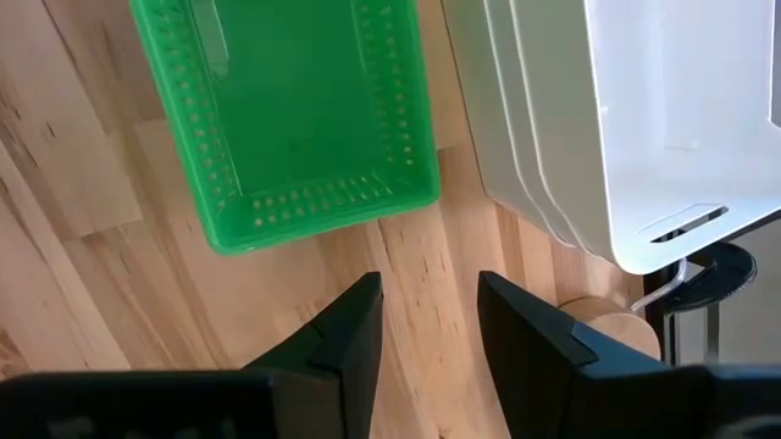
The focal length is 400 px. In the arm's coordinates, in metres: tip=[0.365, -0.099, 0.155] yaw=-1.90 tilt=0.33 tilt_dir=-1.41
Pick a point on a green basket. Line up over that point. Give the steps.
Green basket: pixel (291, 77)
Going straight down, the gripper lands at: (363, 221)
Error right in the picture ≈ -0.028 m
Error up in the picture ≈ 0.075 m
Picture right, in the arm's axes = (cos(yaw), sin(yaw)) = (cos(-1.90), sin(-1.90)) = (-0.323, -0.946)
Picture up, in the arm's axes = (-sin(yaw), cos(yaw)) = (0.946, -0.323)
Move = error right × picture right + error up × picture up = -0.028 × (-0.323, -0.946) + 0.075 × (0.946, -0.323) = (0.080, 0.002) m
Target = tip + move = (0.365, -0.099) + (0.080, 0.002) = (0.445, -0.097) m
Length of the move = √(0.080² + 0.002²) = 0.080 m
Lined up already (within 0.02 m)? 0.080 ≥ 0.02, so no
